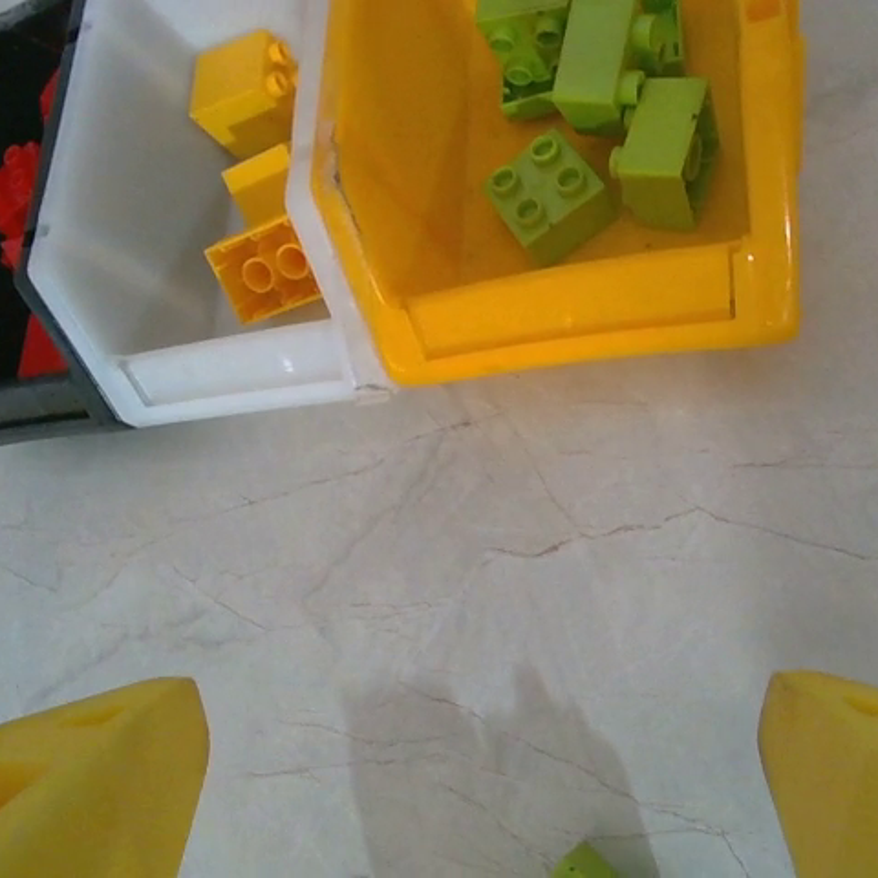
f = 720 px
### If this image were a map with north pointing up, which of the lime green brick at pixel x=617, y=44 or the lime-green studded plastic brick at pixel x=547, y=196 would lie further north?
The lime green brick.

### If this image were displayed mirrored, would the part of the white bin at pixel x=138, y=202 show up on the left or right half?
Right.

